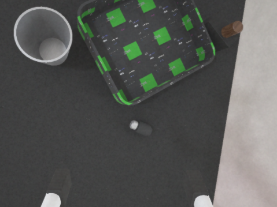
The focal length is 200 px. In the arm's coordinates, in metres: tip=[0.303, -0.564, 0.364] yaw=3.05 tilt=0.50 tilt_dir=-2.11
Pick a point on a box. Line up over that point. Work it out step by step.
Box: pixel (216, 31)
Going straight down, the gripper lands at: (94, 121)
Gap right in the picture ≈ 0.234 m
Gap up in the picture ≈ 0.180 m
Picture right, in the arm's axes = (cos(yaw), sin(yaw)) = (cos(3.05), sin(3.05)) = (-0.996, 0.091)
Picture up, in the arm's axes = (-sin(yaw), cos(yaw)) = (-0.091, -0.996)
Move = gap right × picture right + gap up × picture up = 0.234 × (-0.996, 0.091) + 0.180 × (-0.091, -0.996) = (-0.249, -0.158) m
New position = tip + move = (0.303, -0.564) + (-0.249, -0.158) = (0.054, -0.722) m
Length of the move = √((-0.249)² + (-0.158)²) = 0.295 m
Lined up before moving (within 0.02 m)? 0.295 ≥ 0.02, so no
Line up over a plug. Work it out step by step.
Plug: pixel (141, 127)
Going straight down, the gripper lands at: (94, 121)
Gap right in the picture ≈ 0.092 m
Gap up in the picture ≈ -0.011 m
Picture right, in the arm's axes = (cos(yaw), sin(yaw)) = (cos(3.05), sin(3.05)) = (-0.996, 0.091)
Picture up, in the arm's axes = (-sin(yaw), cos(yaw)) = (-0.091, -0.996)
Move = gap right × picture right + gap up × picture up = 0.092 × (-0.996, 0.091) + (-0.011) × (-0.091, -0.996) = (-0.091, 0.019) m
New position = tip + move = (0.303, -0.564) + (-0.091, 0.019) = (0.212, -0.545) m
Length of the move = √((-0.091)² + 0.019²) = 0.093 m
Lined up before moving (within 0.02 m)? 0.093 ≥ 0.02, so no
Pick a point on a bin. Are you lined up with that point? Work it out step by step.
Bin: pixel (145, 35)
Going straight down, the gripper lands at: (94, 121)
Gap right in the picture ≈ 0.108 m
Gap up in the picture ≈ 0.181 m
Picture right, in the arm's axes = (cos(yaw), sin(yaw)) = (cos(3.05), sin(3.05)) = (-0.996, 0.091)
Picture up, in the arm's axes = (-sin(yaw), cos(yaw)) = (-0.091, -0.996)
Move = gap right × picture right + gap up × picture up = 0.108 × (-0.996, 0.091) + 0.181 × (-0.091, -0.996) = (-0.124, -0.170) m
New position = tip + move = (0.303, -0.564) + (-0.124, -0.170) = (0.179, -0.734) m
Length of the move = √((-0.124)² + (-0.170)²) = 0.210 m
Lined up (within 0.02 m)? 0.210 ≥ 0.02, so no
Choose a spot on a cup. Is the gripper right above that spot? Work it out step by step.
Cup: pixel (43, 35)
Going straight down, the gripper lands at: (94, 121)
Gap right in the picture ≈ -0.091 m
Gap up in the picture ≈ 0.160 m
Picture right, in the arm's axes = (cos(yaw), sin(yaw)) = (cos(3.05), sin(3.05)) = (-0.996, 0.091)
Picture up, in the arm's axes = (-sin(yaw), cos(yaw)) = (-0.091, -0.996)
Move = gap right × picture right + gap up × picture up = -0.091 × (-0.996, 0.091) + 0.160 × (-0.091, -0.996) = (0.076, -0.168) m
New position = tip + move = (0.303, -0.564) + (0.076, -0.168) = (0.379, -0.732) m
Length of the move = √(0.076² + (-0.168)²) = 0.184 m
Lined up (within 0.02 m)? 0.184 ≥ 0.02, so no
